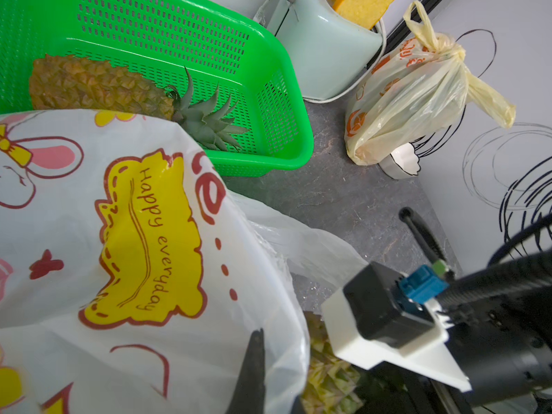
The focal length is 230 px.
Between the spot at pixel x=325, y=200 and the spot at pixel x=177, y=118, the one lying at greater depth is the spot at pixel x=325, y=200.
The depth of the spot at pixel x=464, y=134 is 67.9 centimetres.
The image puts the spot at pixel x=89, y=106 at a depth of 21.2 centimetres.
The spot at pixel x=358, y=334 sits 11.2 centimetres from the camera.
Between the spot at pixel x=469, y=213 and the spot at pixel x=375, y=144, the one more in the foreground is the spot at pixel x=375, y=144.
The 3D distance between the spot at pixel x=469, y=213 and the spot at pixel x=89, y=106 comes to 87.4 centimetres.
The vector from the spot at pixel x=375, y=144 to the spot at pixel x=325, y=200 has a length of 16.5 centimetres.
